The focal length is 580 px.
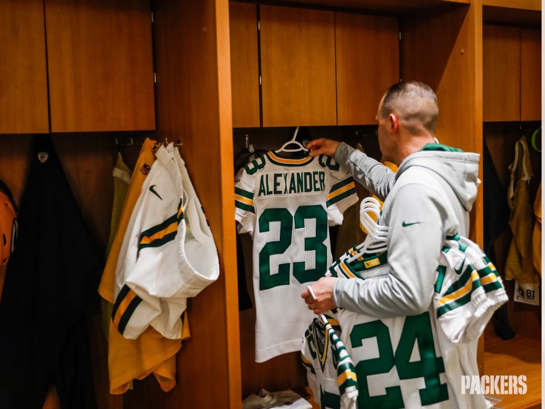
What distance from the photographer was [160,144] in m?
2.19

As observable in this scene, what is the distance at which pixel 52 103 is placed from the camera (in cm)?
205

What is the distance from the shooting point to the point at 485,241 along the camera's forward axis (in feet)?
11.2

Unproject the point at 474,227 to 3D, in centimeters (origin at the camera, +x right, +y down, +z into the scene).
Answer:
(88, 10, 255)

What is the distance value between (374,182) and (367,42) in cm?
70

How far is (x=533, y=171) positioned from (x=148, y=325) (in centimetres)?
261

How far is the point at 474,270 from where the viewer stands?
5.29 ft

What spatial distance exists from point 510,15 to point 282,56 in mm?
1365

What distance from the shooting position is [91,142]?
2409mm

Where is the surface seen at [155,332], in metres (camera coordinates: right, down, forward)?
(-0.43, 0.47, 2.11)

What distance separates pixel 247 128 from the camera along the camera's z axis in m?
2.64

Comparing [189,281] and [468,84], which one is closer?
[189,281]

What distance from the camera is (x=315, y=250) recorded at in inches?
97.2

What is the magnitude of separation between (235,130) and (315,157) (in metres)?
0.39

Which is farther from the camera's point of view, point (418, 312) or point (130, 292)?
point (130, 292)

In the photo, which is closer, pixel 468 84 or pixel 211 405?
pixel 211 405

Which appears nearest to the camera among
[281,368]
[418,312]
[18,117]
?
[418,312]

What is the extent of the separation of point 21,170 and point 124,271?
63cm

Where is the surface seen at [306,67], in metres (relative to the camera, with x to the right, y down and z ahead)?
(0.14, -0.57, 2.41)

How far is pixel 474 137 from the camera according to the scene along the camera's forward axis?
2.50m

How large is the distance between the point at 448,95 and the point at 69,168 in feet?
5.51

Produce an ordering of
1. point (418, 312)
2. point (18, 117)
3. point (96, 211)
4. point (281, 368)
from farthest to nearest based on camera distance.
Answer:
1. point (281, 368)
2. point (96, 211)
3. point (18, 117)
4. point (418, 312)

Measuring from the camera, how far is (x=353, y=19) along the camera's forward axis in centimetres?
257
